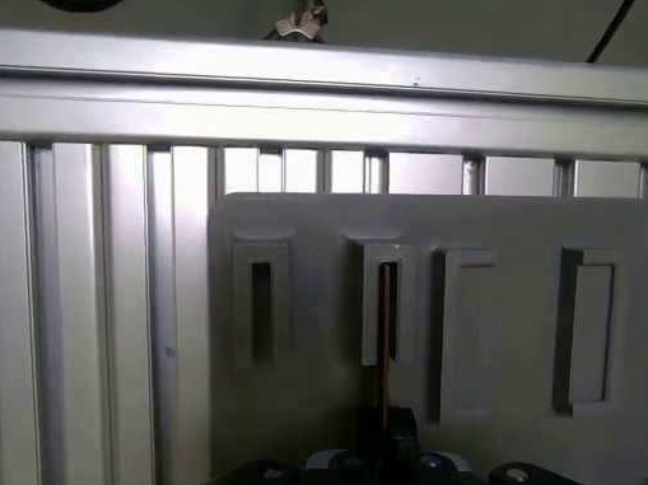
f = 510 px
Between point x=509, y=250 and point x=155, y=1, the one closer to the camera is point x=509, y=250.
Point x=372, y=120 sits 19.3 cm from the camera.
The estimated depth of point x=8, y=369 from the camera is 17.8 cm.
Looking through the camera, point x=535, y=106 is about 20.4 cm away.
